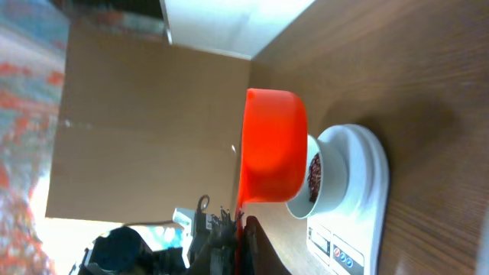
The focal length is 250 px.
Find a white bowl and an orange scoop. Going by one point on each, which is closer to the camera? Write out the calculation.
White bowl: at (301, 207), depth ≈ 38.1 cm
Orange scoop: at (273, 138), depth ≈ 9.9 cm
Comparison: 9.9 < 38.1
Closer: orange scoop
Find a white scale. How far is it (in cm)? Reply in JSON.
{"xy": [345, 229], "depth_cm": 33.9}
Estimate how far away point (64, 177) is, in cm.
98.0
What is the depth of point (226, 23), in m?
0.799
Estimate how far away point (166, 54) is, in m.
1.052
